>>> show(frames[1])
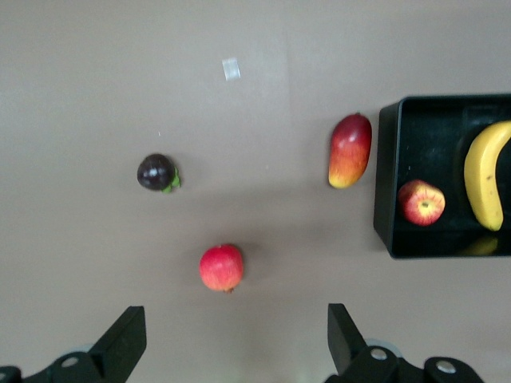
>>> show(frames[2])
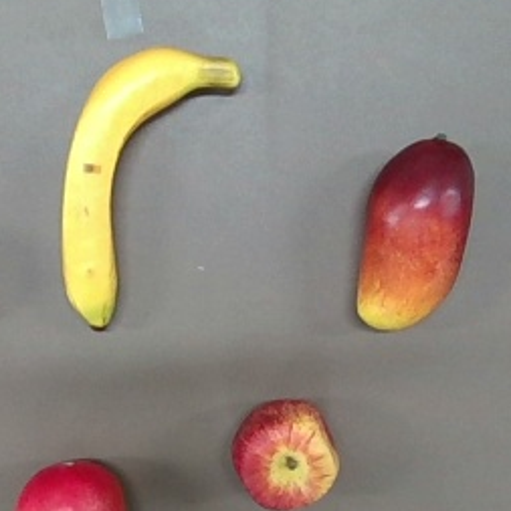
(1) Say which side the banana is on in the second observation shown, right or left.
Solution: left
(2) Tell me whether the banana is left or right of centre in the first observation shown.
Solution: right
